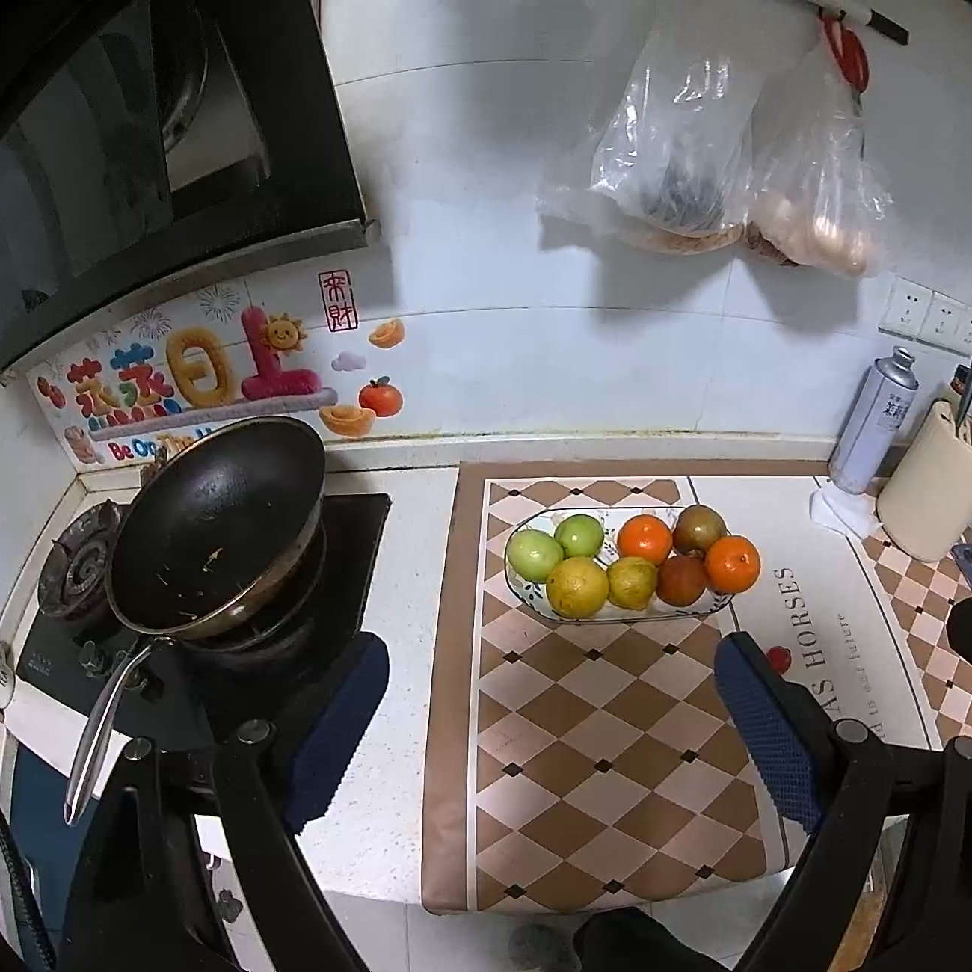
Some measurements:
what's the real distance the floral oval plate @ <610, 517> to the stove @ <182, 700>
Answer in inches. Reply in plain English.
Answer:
Taking depth into account, the floral oval plate @ <610, 517> and the stove @ <182, 700> are 22.8 inches apart.
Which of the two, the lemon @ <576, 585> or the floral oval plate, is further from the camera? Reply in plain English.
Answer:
Between the lemon @ <576, 585> and the floral oval plate, the more distant from the lens is the floral oval plate.
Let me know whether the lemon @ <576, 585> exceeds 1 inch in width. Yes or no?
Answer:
Yes
